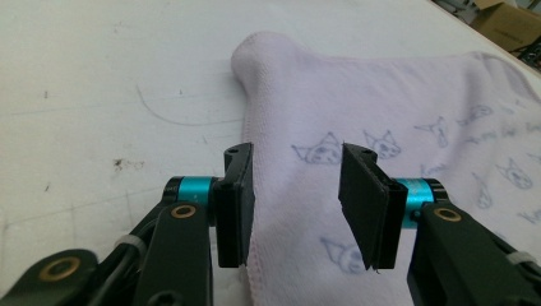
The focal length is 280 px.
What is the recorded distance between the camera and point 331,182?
0.480 feet

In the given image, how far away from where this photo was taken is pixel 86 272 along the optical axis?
0.051 m

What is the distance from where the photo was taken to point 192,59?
18.9cm

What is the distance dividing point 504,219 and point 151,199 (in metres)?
0.204

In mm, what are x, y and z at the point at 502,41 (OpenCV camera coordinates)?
(1806, -873, 2148)

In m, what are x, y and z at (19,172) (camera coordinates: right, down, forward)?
(-0.102, 0.008, 0.112)

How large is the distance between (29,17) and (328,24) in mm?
244

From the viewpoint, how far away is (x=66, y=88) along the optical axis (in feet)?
0.477

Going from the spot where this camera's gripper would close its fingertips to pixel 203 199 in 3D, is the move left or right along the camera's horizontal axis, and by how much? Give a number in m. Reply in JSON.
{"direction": "left", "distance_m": 0.028}

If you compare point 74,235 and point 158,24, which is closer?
point 74,235

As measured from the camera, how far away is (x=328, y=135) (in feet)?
0.573

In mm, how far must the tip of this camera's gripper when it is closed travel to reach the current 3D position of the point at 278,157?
32

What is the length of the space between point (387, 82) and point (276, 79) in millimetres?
111

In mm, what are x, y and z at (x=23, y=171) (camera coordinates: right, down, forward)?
(-101, 8, 112)

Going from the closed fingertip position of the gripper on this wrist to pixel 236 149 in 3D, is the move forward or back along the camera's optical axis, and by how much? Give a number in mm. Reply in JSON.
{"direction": "back", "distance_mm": 19}

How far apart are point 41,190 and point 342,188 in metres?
0.118

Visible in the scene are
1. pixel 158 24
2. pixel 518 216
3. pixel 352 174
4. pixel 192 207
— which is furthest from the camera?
pixel 158 24

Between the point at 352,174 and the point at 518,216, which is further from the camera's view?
the point at 518,216

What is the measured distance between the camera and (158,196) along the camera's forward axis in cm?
12.1

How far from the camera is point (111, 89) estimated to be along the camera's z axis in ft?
0.501

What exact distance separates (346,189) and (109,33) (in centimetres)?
18.5

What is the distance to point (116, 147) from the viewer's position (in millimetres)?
131

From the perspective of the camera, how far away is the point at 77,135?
0.423 feet

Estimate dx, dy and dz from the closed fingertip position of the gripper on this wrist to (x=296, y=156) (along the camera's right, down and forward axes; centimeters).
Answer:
(0.5, -0.6, 4.0)

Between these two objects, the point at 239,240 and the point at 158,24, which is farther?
the point at 158,24

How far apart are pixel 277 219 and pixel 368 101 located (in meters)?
0.130

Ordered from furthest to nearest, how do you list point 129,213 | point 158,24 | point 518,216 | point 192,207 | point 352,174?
1. point 158,24
2. point 518,216
3. point 129,213
4. point 352,174
5. point 192,207
